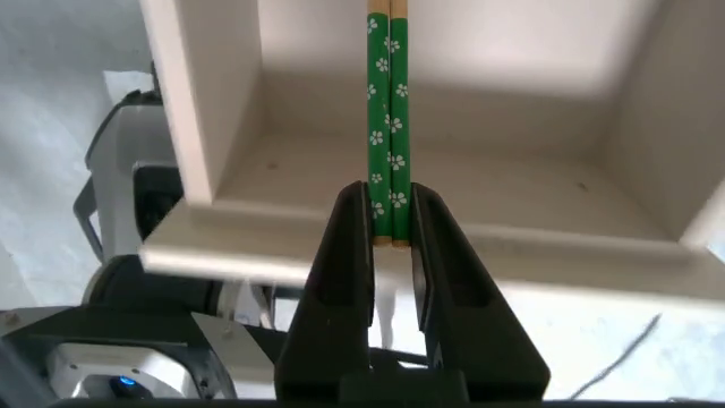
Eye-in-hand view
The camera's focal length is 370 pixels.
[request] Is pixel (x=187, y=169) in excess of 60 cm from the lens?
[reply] No.
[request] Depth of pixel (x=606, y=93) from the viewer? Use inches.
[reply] Roughly 12.9 in.
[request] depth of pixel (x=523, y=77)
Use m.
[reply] Roughly 0.333 m.
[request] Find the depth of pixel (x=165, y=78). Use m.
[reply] Roughly 0.207 m.
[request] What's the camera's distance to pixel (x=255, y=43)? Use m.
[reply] Roughly 0.310 m.
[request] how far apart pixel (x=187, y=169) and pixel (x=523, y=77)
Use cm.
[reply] Roughly 29.2 cm.
